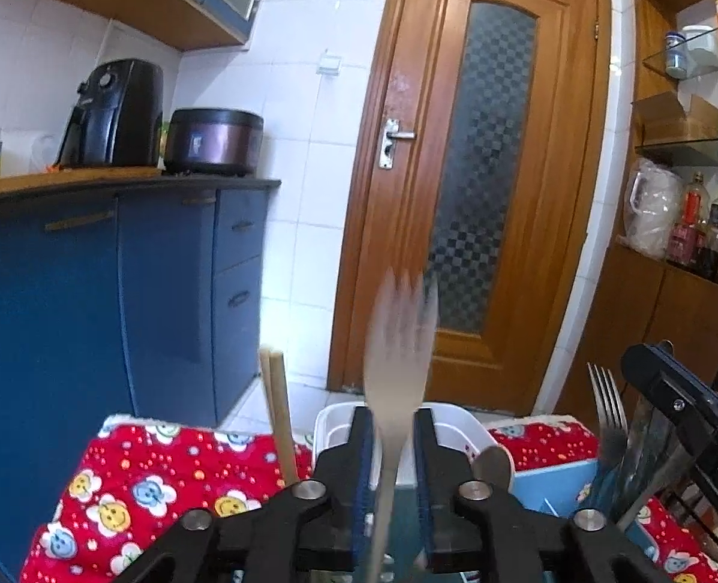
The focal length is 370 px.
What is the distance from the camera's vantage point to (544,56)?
1035 mm

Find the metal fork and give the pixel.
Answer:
[604, 391]

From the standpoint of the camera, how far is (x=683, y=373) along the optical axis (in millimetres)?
105

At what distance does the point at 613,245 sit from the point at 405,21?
42.54 inches

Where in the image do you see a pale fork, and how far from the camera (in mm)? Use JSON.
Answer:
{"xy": [400, 355], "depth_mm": 120}

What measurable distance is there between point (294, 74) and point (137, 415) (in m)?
1.182

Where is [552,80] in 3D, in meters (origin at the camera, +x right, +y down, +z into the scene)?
(0.673, -0.790, 1.057)

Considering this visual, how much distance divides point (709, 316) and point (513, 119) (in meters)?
0.913

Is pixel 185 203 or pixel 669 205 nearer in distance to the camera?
pixel 185 203

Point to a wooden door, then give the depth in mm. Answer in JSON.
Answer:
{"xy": [481, 182], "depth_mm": 1205}

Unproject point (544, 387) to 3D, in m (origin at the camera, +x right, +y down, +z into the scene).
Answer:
(0.757, 0.386, 1.350)

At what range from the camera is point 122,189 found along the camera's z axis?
524 mm

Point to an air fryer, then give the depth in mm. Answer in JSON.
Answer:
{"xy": [112, 113], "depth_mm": 624}

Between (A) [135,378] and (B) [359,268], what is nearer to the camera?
(A) [135,378]

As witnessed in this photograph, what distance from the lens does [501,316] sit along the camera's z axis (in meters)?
1.308

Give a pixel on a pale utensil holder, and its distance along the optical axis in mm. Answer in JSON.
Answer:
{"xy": [337, 427], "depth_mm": 268}

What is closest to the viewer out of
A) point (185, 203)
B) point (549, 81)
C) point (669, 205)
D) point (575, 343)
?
point (185, 203)

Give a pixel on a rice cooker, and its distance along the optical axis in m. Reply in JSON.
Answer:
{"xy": [214, 143], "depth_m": 0.963}

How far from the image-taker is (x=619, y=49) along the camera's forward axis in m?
0.959

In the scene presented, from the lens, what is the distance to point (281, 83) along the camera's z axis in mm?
1184

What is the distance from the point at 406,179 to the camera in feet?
4.031

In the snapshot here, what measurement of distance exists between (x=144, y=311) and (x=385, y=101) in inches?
39.25

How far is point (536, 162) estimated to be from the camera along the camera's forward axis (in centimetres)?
115.1
